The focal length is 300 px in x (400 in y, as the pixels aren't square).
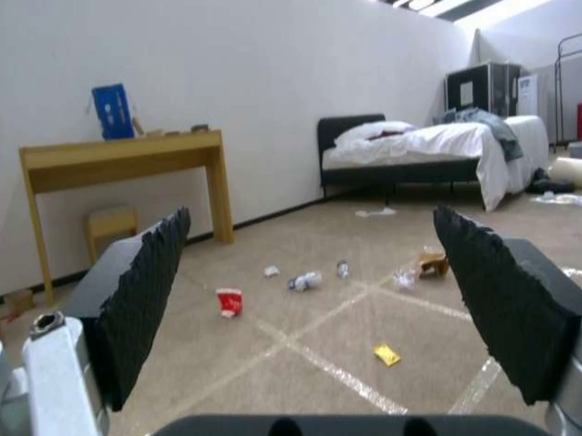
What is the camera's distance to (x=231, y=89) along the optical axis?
3184mm

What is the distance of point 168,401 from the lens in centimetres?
98.6

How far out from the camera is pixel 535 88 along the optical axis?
16.530ft

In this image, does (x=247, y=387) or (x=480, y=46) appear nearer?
(x=247, y=387)

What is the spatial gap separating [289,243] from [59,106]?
196.1 centimetres

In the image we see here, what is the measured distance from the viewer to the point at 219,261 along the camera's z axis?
2.309 m

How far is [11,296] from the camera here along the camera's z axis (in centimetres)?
198.4

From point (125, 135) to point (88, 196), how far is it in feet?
1.932

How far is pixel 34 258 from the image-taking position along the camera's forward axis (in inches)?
88.30

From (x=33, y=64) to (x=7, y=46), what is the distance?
0.150 metres

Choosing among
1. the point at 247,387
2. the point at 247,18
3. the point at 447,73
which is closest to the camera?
the point at 247,387

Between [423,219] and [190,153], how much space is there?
2.108 meters

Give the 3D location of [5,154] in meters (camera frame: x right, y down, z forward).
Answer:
(-2.046, -0.342, 2.143)

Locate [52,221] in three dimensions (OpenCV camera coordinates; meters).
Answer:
(-1.855, 0.019, 2.323)

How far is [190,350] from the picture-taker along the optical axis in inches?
48.92

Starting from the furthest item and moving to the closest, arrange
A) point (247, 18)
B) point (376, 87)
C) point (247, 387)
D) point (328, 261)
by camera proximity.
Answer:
point (376, 87), point (247, 18), point (328, 261), point (247, 387)

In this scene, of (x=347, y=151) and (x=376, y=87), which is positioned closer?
(x=347, y=151)

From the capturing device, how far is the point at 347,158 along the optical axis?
3.599 meters

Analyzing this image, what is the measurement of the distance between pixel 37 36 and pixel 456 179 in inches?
136.06

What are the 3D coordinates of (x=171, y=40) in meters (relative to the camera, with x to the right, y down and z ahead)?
(-1.116, -1.246, 2.806)

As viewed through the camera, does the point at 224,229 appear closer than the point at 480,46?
Yes

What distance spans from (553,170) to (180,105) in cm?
353.0

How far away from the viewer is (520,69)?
5.824 meters
